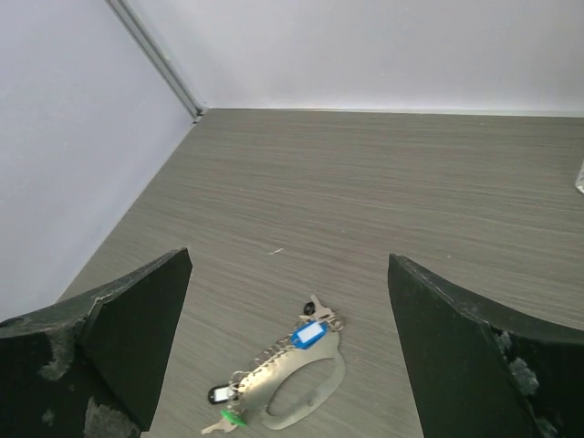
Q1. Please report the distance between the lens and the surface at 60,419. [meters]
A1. 0.072

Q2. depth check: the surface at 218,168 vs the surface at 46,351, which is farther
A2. surface at 218,168

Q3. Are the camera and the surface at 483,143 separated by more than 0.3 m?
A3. yes

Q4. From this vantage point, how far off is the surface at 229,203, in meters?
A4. 0.685

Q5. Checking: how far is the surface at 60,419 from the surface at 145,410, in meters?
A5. 0.040

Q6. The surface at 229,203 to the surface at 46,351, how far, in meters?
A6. 0.628

